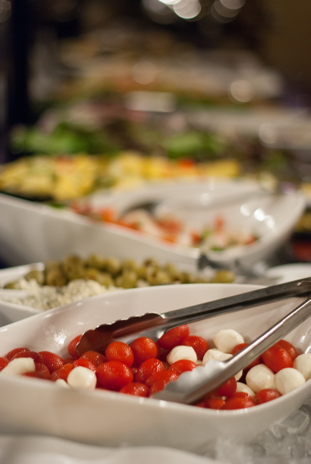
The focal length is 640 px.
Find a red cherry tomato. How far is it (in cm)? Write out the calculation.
Position in the image: (113, 375)
Endpoints: (97, 375), (132, 375)
Size in pixels = 132 − 97 = 35 px
Physical size ≈ 2.5 cm
Depth = focal length × physical size / size in pixels = 640 × 2.5 / 35 = 45.7 cm
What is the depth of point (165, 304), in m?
0.52
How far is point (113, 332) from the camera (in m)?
0.49
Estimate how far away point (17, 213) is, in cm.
67.3
